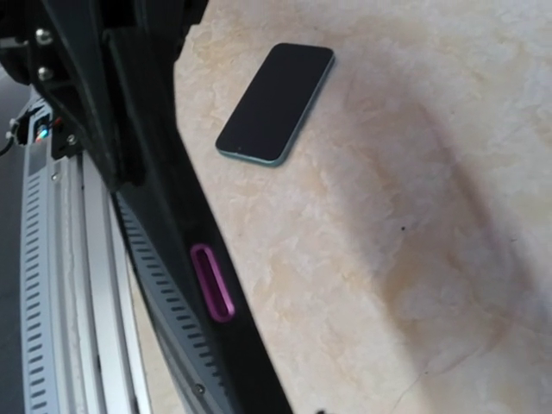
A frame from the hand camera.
Is it more than 10 centimeters from the camera to pixel (341,269)? -> yep
Which one is farther, camera-wise: pixel (272,113) or pixel (129,94)? -> pixel (272,113)
How much distance lies between pixel (129,94) and pixel (420,174), point to point? -> about 27.6 centimeters
How much distance separates the camera from pixel (420,174)? -> about 34.2 centimeters
Is pixel (137,339) nearer than 16 centimeters to the camera or not? -> nope
the camera and pixel (41,75) less than 7 centimeters apart? -> nope
